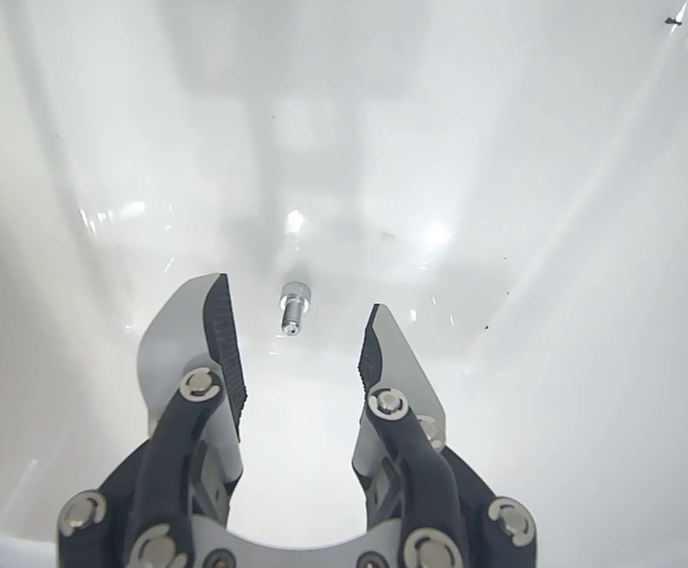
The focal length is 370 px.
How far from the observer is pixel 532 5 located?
9.7 centimetres

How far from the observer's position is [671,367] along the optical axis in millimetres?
100

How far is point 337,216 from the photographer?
0.426ft

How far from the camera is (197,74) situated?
10.1cm

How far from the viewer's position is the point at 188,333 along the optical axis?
0.09m

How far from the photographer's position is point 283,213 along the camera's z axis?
128 millimetres

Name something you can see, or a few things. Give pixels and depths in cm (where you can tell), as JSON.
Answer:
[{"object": "clear white tray", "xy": [505, 136]}, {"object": "small silver bolt", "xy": [294, 306], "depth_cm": 14.1}]

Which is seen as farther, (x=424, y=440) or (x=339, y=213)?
(x=339, y=213)

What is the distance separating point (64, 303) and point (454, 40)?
181 millimetres

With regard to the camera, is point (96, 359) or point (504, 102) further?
point (96, 359)

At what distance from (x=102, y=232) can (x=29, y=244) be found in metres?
0.04

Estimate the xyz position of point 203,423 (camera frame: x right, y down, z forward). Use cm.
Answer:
(-3.0, 3.0, 7.3)

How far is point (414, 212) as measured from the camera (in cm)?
13.1

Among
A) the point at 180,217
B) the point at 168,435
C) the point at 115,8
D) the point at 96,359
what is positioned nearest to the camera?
the point at 168,435

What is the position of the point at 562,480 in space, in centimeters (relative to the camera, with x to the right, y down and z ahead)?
(7.2, 6.5, 12.1)

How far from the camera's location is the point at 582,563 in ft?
0.34

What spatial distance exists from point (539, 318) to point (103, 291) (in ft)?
0.61

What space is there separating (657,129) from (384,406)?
0.376 feet
